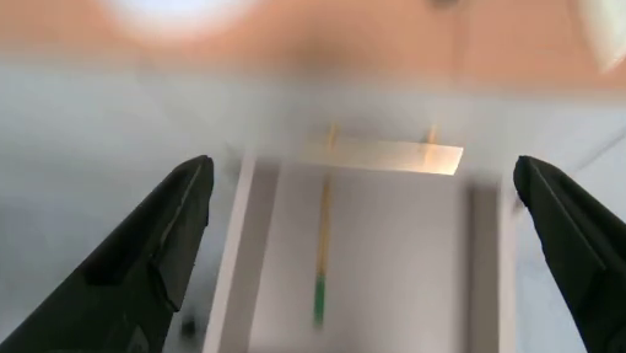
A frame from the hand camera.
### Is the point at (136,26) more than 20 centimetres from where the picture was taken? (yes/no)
Yes

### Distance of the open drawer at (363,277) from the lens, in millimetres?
610 millimetres

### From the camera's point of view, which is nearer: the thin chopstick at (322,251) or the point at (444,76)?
The point at (444,76)

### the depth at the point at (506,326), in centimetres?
44.2 centimetres

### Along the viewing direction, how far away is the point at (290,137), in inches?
14.3 inches

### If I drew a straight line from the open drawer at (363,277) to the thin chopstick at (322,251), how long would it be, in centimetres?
7.6 centimetres

